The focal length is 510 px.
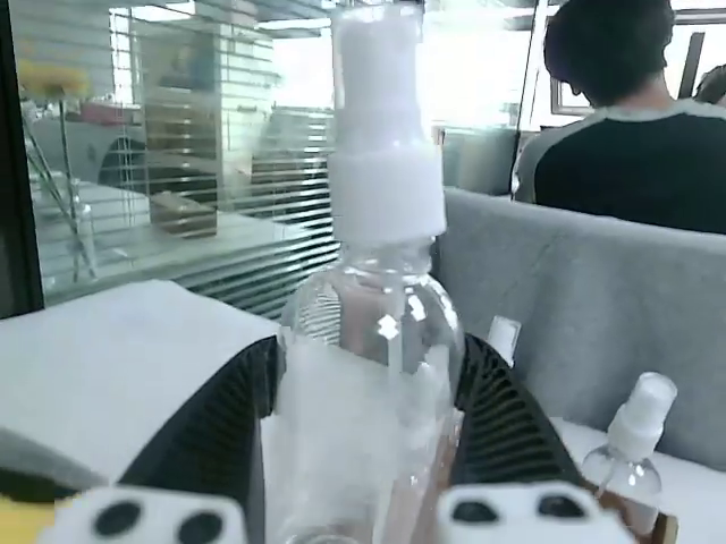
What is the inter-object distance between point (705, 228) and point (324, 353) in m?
0.699

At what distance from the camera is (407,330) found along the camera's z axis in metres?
0.107

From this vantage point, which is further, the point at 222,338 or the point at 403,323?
the point at 222,338

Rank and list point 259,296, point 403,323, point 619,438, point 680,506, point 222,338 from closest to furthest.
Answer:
point 403,323, point 619,438, point 680,506, point 222,338, point 259,296

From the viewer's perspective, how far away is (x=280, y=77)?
1.029 metres

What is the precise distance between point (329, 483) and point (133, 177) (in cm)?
83.9

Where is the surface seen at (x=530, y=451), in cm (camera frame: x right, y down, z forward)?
(2.8, 3.2, 9.2)

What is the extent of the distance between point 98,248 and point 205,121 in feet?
0.953

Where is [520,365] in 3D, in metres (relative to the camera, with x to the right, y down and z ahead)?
(0.148, 0.094, 0.517)

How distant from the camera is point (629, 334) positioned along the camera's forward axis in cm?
45.2

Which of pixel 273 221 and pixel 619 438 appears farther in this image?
pixel 273 221

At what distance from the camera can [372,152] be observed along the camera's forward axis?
9.8 centimetres

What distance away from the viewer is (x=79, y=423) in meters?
0.448

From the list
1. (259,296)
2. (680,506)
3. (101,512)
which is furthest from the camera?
(259,296)

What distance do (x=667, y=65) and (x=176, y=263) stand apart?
2.736 ft

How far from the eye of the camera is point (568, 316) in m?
0.476

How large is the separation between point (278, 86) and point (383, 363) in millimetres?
1020

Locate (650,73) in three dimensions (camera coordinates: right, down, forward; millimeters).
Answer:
(387, -279, 717)

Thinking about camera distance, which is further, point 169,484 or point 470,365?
point 470,365

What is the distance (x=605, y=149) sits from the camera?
27.67 inches

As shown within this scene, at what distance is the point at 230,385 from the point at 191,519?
0.118 feet

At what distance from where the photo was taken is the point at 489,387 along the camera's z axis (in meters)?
0.110

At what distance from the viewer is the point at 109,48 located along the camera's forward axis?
0.787m
